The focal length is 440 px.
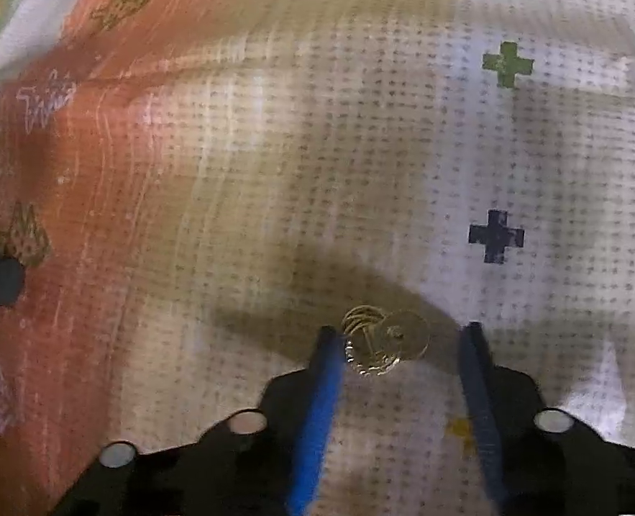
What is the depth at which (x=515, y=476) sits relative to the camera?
0.063 m

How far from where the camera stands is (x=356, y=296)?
127 mm

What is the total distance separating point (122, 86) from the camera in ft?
0.518

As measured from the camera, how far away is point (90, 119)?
15.7cm

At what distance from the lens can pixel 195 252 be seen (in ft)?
0.468

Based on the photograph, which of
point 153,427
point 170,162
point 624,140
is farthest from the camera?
point 170,162

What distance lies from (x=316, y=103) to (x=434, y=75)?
40 millimetres

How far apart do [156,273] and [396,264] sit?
3.16 inches

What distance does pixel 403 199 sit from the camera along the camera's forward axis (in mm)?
129

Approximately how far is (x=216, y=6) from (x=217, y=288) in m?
0.118

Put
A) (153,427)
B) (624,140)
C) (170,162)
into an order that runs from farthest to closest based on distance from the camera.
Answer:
(170,162), (153,427), (624,140)

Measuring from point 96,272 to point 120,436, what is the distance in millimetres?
59

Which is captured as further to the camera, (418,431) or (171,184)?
(171,184)

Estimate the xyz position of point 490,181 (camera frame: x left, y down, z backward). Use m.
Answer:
(-0.051, -0.023, -0.122)

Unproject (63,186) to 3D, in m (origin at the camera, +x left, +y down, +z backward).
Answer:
(0.109, -0.028, -0.164)

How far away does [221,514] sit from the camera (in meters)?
0.062

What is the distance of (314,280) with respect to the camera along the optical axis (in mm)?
131

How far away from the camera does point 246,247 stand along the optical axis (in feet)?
0.455

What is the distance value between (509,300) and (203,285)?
9.3 centimetres

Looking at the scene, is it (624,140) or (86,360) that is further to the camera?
(86,360)

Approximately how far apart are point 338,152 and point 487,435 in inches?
3.75

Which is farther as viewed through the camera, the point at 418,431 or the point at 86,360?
the point at 86,360

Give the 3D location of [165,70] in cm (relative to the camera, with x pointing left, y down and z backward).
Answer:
(6.3, -7.1, -15.5)
